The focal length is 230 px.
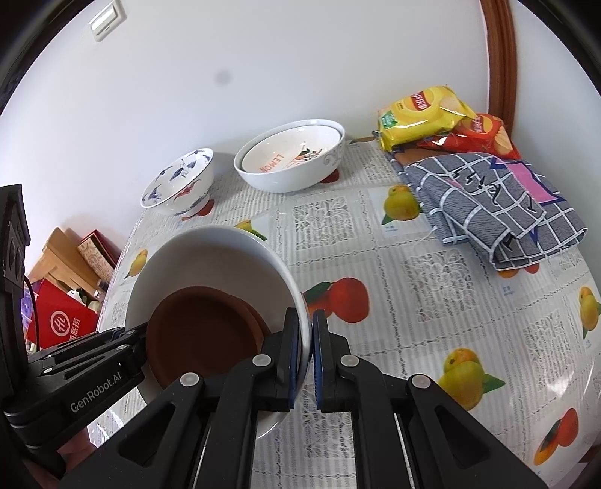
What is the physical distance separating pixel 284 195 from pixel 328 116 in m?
0.212

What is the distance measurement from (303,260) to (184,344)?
194 millimetres

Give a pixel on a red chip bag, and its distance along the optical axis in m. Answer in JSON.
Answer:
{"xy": [485, 135], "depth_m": 0.266}

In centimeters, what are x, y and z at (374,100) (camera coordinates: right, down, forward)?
(14.5, -32.6, 39.0)

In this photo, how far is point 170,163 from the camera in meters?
0.462

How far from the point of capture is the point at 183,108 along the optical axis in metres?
0.370

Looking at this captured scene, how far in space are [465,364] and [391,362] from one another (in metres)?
0.077

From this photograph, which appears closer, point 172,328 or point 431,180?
point 172,328

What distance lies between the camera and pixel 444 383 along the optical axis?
6.33 inches

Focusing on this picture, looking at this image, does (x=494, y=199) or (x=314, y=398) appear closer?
(x=314, y=398)

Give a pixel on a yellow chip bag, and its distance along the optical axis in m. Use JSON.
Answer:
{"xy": [421, 113], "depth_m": 0.299}

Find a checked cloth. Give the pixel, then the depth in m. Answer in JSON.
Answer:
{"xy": [488, 203], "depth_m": 0.224}

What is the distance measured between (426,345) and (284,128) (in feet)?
1.450

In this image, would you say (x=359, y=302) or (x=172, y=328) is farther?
(x=359, y=302)

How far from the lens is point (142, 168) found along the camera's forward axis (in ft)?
1.495

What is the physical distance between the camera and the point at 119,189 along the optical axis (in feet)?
1.587

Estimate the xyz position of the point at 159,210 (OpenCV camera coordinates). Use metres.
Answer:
(-0.266, -0.084, 0.356)

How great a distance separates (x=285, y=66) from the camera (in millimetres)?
334

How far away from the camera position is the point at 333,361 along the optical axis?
3.06 inches

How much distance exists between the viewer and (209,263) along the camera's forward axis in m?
0.137
